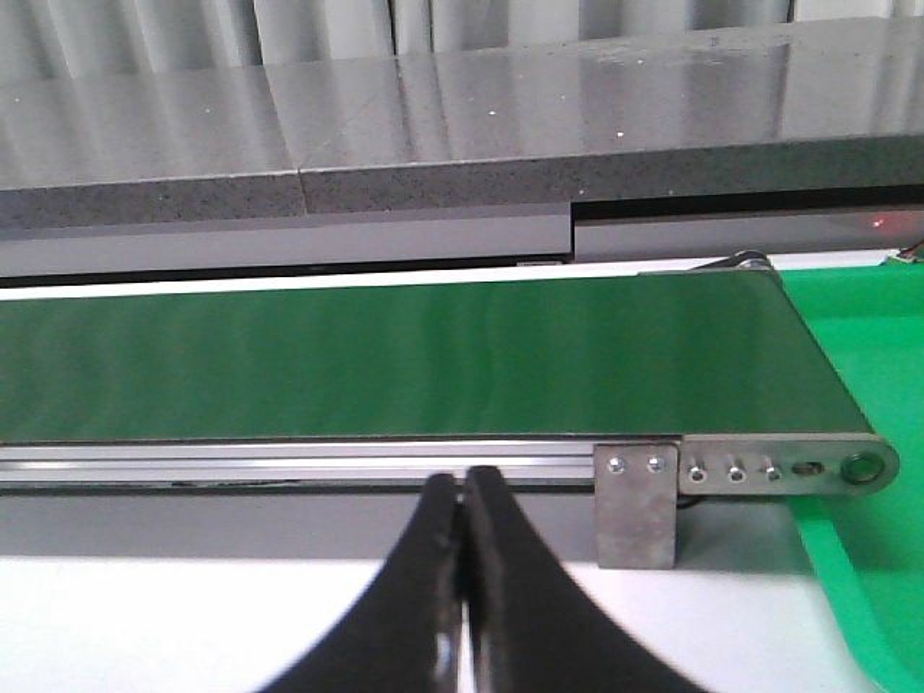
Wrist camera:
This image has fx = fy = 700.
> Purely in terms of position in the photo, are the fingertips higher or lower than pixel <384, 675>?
The fingertips are higher in the photo.
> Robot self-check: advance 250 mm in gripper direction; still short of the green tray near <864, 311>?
yes
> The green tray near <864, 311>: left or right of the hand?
The green tray near <864, 311>? right.
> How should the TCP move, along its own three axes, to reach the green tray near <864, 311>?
It's 263 mm to the right, 79 mm down and 336 mm forward in the gripper's frame.
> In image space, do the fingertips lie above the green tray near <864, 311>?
No.
